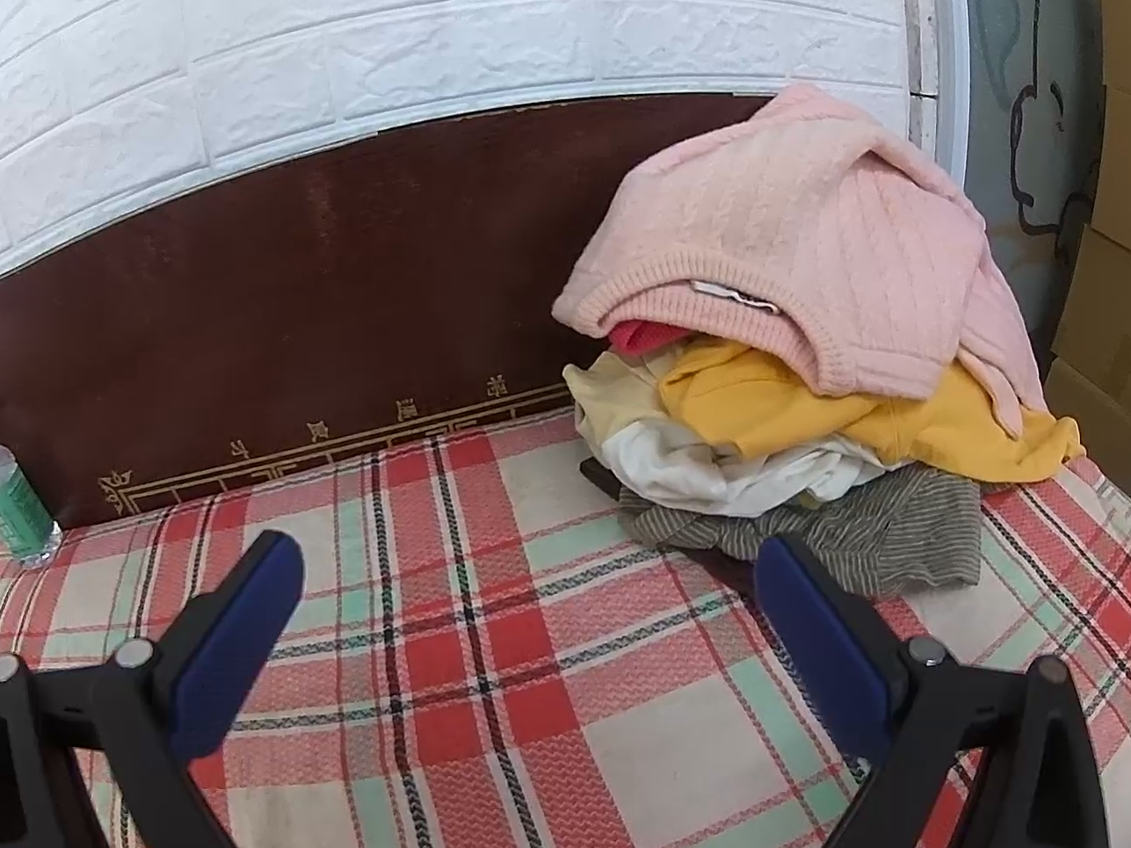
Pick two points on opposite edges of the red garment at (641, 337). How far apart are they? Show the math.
Physical size ≈ 4.3 cm
Opposite edges: (608, 337), (683, 337)
Apparent size = 683 - 608 = 75 px
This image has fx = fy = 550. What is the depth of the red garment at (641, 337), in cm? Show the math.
Distance from the camera = focal length * physical size / apparent size = 550 * 4.3 / 75 = 31.5 cm
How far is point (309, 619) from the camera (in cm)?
30.8
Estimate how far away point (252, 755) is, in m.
0.229
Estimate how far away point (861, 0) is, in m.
0.378
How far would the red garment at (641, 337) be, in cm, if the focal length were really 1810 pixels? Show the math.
Distance from the camera = focal length * physical size / apparent size = 1810 * 4.3 / 75 = 103.8 cm
